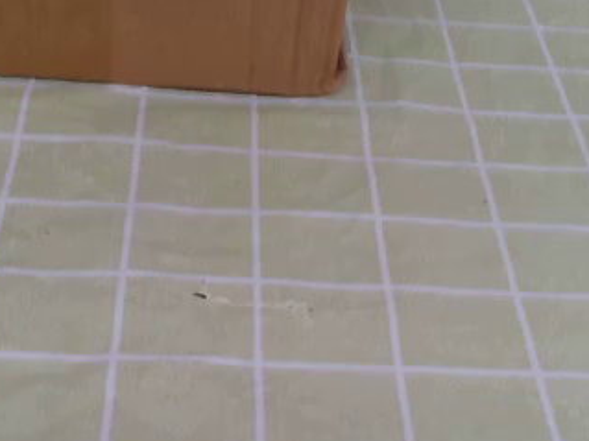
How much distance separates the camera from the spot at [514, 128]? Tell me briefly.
Depth: 504 millimeters.
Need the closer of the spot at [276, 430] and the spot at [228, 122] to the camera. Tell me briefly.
That's the spot at [276, 430].
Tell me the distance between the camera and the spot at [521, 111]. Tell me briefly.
Looks like 516 millimeters.
